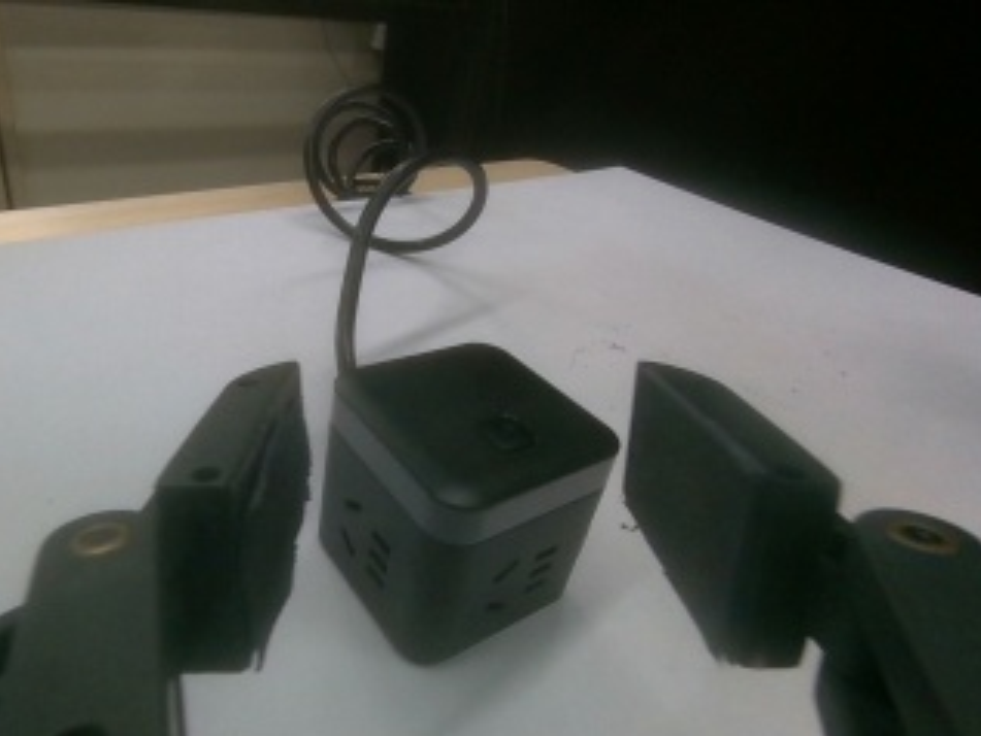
The width across the black cube-shaped power socket at pixel x=468, y=465 works out to 3 inches.
The black cube-shaped power socket at pixel x=468, y=465 is at a depth of 6 inches.
